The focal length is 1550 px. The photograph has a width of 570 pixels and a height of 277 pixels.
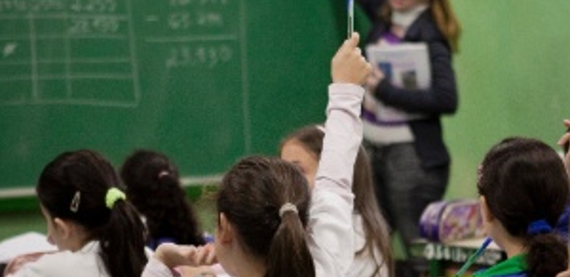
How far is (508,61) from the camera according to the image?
24.2ft

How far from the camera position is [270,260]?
296 cm

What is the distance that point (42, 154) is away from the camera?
614 centimetres

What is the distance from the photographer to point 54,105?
20.2ft

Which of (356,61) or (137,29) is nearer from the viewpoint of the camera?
(356,61)

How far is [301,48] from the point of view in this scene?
22.2 feet

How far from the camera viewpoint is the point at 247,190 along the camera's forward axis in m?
3.01

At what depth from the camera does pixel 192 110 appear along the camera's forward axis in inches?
256

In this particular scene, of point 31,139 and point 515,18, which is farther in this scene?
point 515,18

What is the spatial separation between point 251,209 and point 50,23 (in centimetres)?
329

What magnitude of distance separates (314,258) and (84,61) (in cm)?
328

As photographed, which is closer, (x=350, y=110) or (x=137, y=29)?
(x=350, y=110)

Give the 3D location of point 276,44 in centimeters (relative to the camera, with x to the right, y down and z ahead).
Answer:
(-4, -41, 671)

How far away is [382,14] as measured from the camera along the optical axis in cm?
671

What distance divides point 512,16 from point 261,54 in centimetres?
138

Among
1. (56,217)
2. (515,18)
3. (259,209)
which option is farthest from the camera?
(515,18)

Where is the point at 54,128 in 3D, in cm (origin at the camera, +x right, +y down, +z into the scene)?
(-91, -4, 617)

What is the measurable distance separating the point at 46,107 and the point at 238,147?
0.90m

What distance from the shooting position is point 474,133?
7.31 metres

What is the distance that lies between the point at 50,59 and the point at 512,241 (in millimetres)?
3310

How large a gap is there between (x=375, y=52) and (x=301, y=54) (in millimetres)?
347

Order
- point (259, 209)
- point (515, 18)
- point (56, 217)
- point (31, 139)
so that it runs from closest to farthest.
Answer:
point (259, 209) → point (56, 217) → point (31, 139) → point (515, 18)

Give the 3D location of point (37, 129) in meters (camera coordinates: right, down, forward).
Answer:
(-0.98, -0.03, 6.12)
